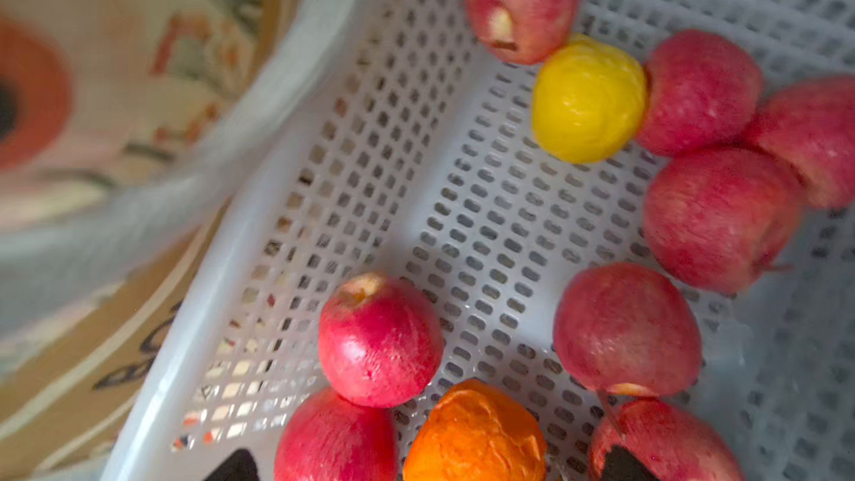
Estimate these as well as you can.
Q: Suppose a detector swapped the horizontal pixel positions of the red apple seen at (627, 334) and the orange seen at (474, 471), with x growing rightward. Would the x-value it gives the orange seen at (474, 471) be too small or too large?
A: too large
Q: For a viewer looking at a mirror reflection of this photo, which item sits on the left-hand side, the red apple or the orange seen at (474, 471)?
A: the red apple
